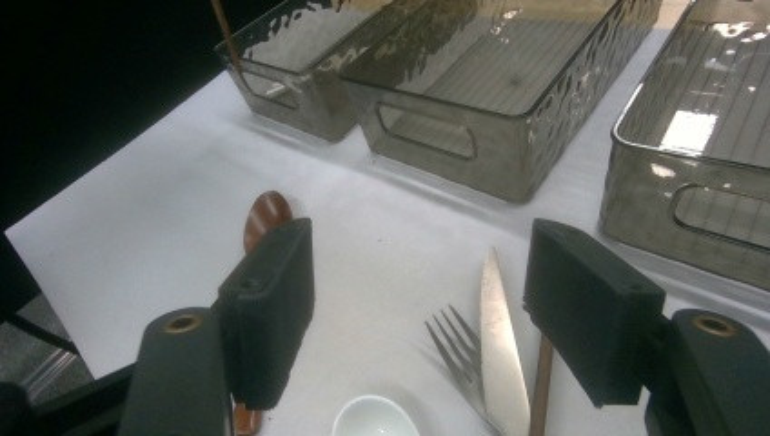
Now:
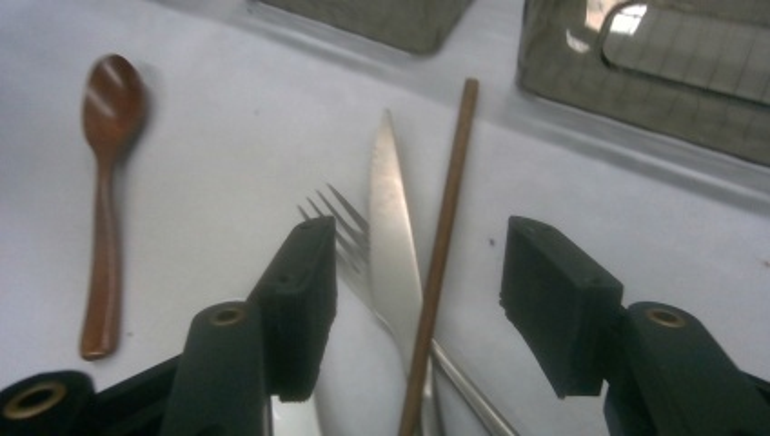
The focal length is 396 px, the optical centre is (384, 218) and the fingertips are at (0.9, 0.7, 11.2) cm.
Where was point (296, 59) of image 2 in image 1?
[412, 200]
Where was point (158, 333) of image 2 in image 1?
[294, 420]
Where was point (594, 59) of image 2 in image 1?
[666, 217]
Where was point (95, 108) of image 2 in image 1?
[255, 228]
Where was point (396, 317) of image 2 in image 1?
[507, 424]
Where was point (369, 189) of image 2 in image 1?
[479, 311]
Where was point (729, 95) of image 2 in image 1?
out of view
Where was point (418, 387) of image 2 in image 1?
out of view
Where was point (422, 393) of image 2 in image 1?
out of view
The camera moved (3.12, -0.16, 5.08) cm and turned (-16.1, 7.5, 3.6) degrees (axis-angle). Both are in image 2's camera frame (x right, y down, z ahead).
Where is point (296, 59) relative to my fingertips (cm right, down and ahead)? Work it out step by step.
Match in image 1: (412, 200)
Lens distortion: small
Without the rotation = (412, 200) rotated by (16.1, -7.5, -3.6) degrees = (355, 84)
Disparity in x = 355 - 296 = 59 px
Pixels from centre = 355 - 384 = -29 px
Depth = (focal length * move right - pixels from centre * move ahead) / disparity = (396 * 3.12 - (-29) * 5.08) / 59 = (1235.52 - (-147.32)) / 59 = 1382.84 / 59 = 23.4 cm
Right of the camera = (x - centre x) * depth / focal length = (296 - 384) * 23.4 / 396 = -5.2 cm
Down from the camera = (y - centre y) * depth / focal length = (59 - 218) * 23.4 / 396 = -9.4 cm
Offset = (right, down, depth) - fingertips = (-5.2, -9.4, 23.4) - (0.9, 0.7, 11.2) = (-6.1, -10.1, 12.2) cm
Between the fingers? no
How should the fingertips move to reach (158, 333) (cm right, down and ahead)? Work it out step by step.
Match in image 1: (294, 420)
Lens distortion: small
Without the rotation = (294, 420) rotated by (16.1, -7.5, -3.6) degrees = (258, 305)
Disparity in x = 258 - 158 = 100 px
Pixels from centre = 258 - 384 = -126 px
Depth = (focal length * move right - pixels from centre * move ahead) / disparity = (396 * 3.12 - (-126) * 5.08) / 100 = (1235.52 - (-640.08)) / 100 = 1875.6 / 100 = 18.8 cm
Right of the camera = (x - centre x) * depth / focal length = (158 - 384) * 18.8 / 396 = -10.7 cm
Down from the camera = (y - centre y) * depth / focal length = (333 - 218) * 18.8 / 396 = 5.5 cm
Offset = (right, down, depth) - fingertips = (-10.7, 5.5, 18.8) - (0.9, 0.7, 11.2) = (-11.6, 4.8, 7.6) cm
Between the fingers? no
